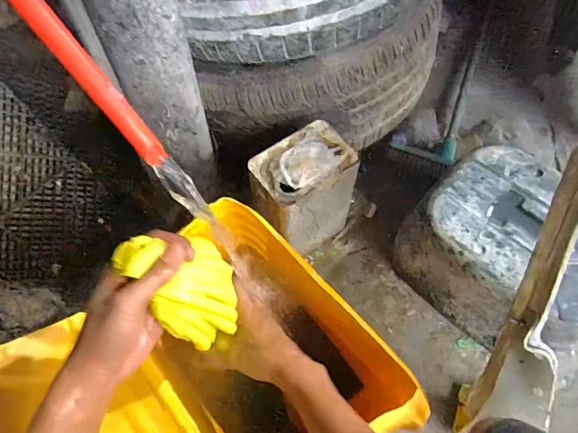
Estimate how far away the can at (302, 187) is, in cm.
72.1
